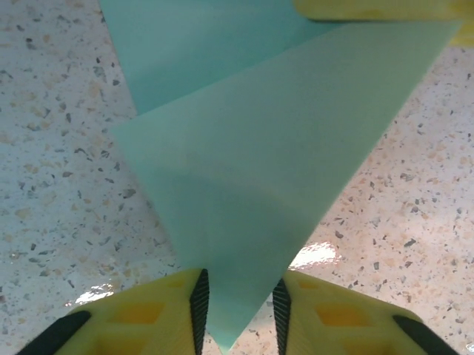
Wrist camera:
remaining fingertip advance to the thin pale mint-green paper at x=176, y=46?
approximately 4.0 centimeters
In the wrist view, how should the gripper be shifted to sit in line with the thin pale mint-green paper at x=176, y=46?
2.3 centimeters to the left and 6.8 centimeters up
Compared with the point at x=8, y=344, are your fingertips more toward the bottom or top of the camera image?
top
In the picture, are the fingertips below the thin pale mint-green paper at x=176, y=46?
yes
